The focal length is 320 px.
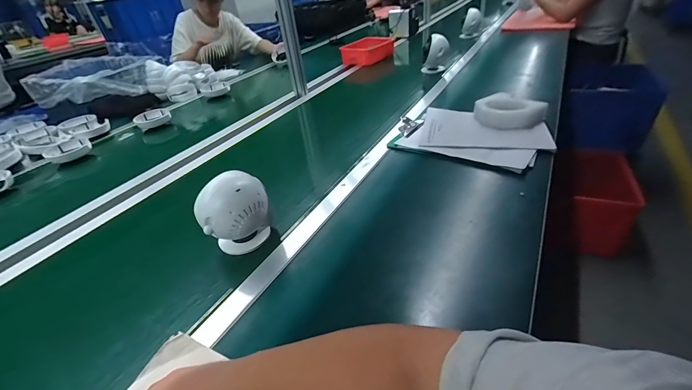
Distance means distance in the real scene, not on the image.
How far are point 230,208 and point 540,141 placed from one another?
700 millimetres

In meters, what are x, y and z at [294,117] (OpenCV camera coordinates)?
(-0.203, -0.304, 1.276)

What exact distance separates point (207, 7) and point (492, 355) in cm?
193.7

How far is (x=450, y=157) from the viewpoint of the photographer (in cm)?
71.9

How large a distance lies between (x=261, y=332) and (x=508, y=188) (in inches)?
19.74

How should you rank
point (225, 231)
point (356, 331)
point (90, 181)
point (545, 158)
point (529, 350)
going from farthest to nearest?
point (90, 181), point (545, 158), point (225, 231), point (356, 331), point (529, 350)

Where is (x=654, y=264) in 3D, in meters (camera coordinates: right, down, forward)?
(1.207, 0.272, 1.264)

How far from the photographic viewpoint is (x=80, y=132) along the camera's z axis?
1104 mm

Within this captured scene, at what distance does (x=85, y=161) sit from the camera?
3.338 ft

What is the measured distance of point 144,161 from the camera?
1171 millimetres

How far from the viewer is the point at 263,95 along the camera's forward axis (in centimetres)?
213.7

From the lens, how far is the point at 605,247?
132.4 cm

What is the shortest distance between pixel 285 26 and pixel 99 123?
2.462 ft

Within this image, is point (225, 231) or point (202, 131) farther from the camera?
point (202, 131)

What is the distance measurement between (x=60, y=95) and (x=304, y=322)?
163.0cm

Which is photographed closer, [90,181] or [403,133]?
[403,133]

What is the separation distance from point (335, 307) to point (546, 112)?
715 millimetres

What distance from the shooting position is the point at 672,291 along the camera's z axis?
4.060 feet

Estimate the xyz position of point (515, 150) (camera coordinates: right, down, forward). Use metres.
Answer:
(0.369, -0.097, 0.706)

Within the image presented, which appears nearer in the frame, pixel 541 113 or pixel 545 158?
pixel 545 158

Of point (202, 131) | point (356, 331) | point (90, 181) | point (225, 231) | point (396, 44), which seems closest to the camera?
point (356, 331)

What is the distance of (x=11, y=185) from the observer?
89.4 cm

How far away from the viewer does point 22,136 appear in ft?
3.562
